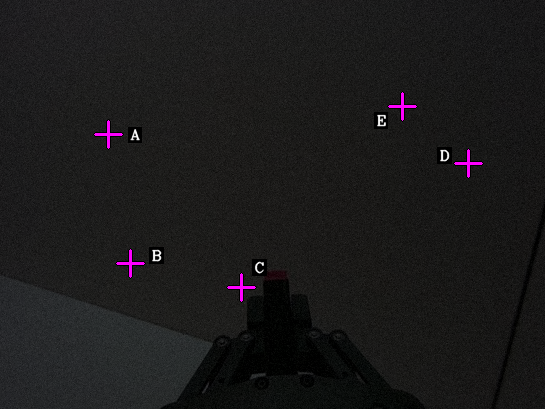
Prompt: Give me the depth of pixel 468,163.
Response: 12.7 in.

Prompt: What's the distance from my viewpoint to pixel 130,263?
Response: 21.1 in.

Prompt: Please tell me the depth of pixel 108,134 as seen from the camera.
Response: 18.7 in.

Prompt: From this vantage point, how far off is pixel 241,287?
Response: 18.4 in.

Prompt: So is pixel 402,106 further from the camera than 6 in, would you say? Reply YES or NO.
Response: YES.

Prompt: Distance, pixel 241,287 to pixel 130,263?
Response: 7.7 in.

